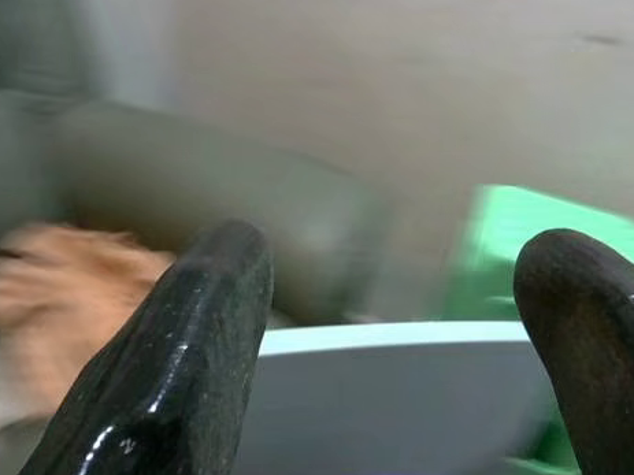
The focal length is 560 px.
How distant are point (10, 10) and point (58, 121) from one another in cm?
17.8

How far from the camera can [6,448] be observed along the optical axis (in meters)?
0.58

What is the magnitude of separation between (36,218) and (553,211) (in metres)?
0.79

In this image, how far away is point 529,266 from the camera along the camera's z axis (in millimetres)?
97

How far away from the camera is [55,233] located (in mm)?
830

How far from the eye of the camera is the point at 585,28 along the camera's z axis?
2.840ft

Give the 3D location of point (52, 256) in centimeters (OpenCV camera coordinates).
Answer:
(-36.9, 2.5, 80.6)

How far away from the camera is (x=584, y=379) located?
7.7cm

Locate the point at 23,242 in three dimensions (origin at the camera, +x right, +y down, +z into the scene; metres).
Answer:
(-0.420, 0.006, 0.829)

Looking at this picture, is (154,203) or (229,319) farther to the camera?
(154,203)

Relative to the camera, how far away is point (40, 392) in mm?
624

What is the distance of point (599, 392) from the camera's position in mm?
72

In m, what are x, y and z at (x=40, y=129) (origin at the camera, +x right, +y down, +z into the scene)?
(-0.439, -0.174, 0.904)

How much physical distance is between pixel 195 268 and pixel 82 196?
878mm

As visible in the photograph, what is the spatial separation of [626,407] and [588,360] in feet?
0.03

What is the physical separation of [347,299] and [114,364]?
74.0cm

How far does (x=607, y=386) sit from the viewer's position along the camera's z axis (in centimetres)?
7.0

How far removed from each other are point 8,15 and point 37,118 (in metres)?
0.16

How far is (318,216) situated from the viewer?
0.81 m

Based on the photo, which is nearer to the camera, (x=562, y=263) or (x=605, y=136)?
(x=562, y=263)

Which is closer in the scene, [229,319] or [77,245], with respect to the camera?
[229,319]
